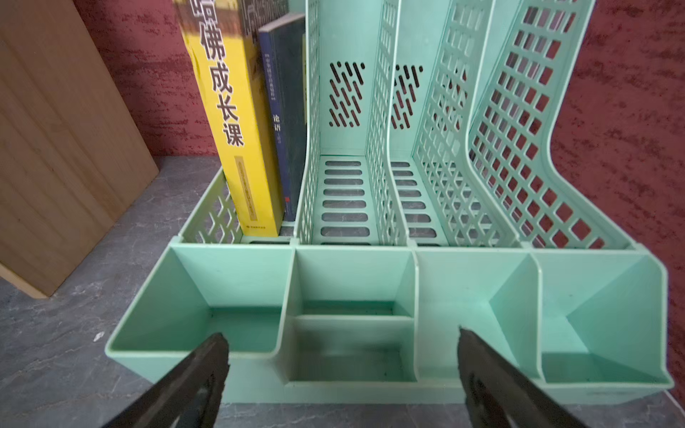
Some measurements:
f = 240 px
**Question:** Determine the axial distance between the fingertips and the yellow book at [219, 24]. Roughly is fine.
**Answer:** 12 centimetres.

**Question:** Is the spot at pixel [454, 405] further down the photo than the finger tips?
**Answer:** Yes.

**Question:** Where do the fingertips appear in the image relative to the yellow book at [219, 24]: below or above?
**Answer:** Below.

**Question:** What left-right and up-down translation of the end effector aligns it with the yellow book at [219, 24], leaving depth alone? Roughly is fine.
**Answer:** Left 8 centimetres and up 12 centimetres.

